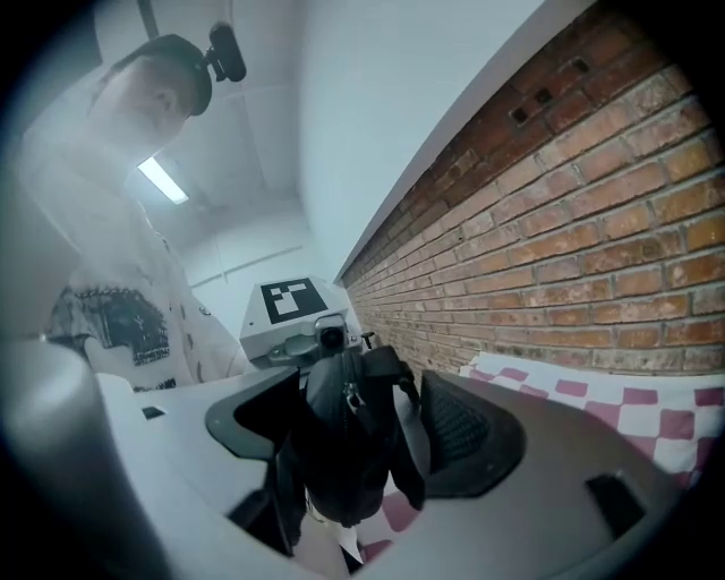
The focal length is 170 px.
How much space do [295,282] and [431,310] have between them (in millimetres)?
771

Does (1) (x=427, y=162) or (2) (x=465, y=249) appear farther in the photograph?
(2) (x=465, y=249)

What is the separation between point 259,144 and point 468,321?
266.5 centimetres

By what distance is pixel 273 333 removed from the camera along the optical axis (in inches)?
4.87

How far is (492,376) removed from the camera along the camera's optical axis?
0.423 metres

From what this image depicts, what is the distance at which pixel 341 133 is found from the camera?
2.161 ft

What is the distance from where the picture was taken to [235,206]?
2.363 m

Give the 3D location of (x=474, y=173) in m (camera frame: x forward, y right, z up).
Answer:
(0.379, 0.316, 0.323)

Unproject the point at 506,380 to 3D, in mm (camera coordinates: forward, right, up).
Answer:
(376, 423, -266)

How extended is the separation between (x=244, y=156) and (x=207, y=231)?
139.2cm

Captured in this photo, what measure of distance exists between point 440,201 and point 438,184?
0.058 meters

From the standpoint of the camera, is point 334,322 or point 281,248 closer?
point 334,322

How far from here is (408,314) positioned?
1038 millimetres

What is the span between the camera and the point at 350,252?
3.949ft

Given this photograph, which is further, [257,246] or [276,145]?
[257,246]

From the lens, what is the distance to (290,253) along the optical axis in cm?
251.2

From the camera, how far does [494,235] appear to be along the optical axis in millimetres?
402
